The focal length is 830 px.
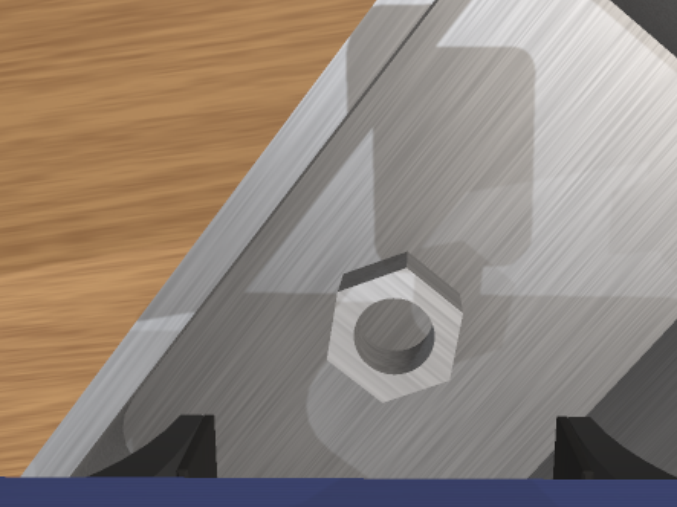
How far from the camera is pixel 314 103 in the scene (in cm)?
15.1

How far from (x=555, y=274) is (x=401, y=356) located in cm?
4.7

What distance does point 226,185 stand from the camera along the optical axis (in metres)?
0.226

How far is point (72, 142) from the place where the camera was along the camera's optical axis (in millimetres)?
227

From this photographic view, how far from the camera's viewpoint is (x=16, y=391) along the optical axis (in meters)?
0.247

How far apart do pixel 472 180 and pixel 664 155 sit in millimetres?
50

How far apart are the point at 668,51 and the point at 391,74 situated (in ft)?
0.228

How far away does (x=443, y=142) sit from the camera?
8.44 inches

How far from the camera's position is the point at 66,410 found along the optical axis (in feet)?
0.811

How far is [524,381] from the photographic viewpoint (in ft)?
0.750

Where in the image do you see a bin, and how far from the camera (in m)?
(569, 228), 0.217 m

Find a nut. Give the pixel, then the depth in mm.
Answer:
(390, 364), 220 mm

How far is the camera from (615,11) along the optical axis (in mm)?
202

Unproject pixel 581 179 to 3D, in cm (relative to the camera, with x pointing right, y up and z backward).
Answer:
(6.3, 1.9, -21.3)

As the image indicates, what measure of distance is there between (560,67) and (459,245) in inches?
2.06

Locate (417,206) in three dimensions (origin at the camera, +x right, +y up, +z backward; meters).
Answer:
(0.021, 0.012, -0.219)
